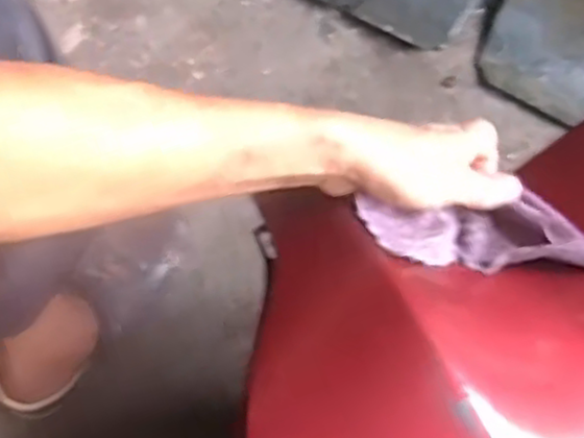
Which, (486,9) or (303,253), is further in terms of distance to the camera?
(486,9)

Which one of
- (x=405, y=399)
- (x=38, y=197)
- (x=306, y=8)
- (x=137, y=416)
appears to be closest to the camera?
(x=38, y=197)

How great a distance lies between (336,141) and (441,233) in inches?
3.68

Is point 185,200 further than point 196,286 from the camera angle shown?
No

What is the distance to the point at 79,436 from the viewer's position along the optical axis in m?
0.747

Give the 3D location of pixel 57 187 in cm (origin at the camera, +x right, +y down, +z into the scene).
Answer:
(-11.0, -1.5, 35.0)

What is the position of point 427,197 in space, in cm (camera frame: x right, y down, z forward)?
(8.2, -1.3, 46.6)

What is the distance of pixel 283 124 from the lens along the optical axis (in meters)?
0.416

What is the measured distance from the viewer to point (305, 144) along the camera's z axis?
0.421 meters

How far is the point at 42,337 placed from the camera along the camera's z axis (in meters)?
0.703

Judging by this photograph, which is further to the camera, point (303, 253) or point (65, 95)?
point (303, 253)

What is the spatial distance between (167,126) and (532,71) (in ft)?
2.364

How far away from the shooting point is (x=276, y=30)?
97.5cm

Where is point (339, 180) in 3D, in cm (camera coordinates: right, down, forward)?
(2.9, -2.3, 46.5)

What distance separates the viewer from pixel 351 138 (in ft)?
1.422

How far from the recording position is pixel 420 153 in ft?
1.517

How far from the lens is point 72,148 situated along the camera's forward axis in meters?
0.348

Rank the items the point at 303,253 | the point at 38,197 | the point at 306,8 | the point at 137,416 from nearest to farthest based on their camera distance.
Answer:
1. the point at 38,197
2. the point at 303,253
3. the point at 137,416
4. the point at 306,8

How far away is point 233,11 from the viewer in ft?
3.198

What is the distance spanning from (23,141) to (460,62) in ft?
2.434

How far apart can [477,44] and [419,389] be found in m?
0.690

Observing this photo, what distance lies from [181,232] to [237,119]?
422 millimetres

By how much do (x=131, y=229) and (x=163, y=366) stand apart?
0.488ft
